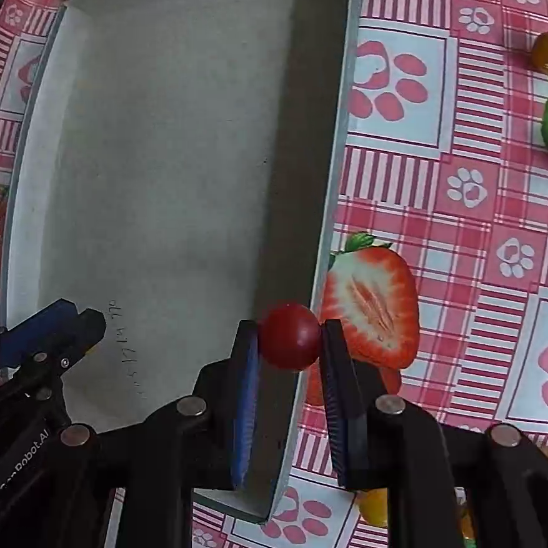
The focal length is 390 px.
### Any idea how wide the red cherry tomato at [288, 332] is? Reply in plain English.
A grasp on the red cherry tomato at [288, 332] requires a jaw opening of about 18 mm.

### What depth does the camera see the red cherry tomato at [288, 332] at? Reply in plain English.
The z-distance from the camera to the red cherry tomato at [288, 332] is 108 mm.

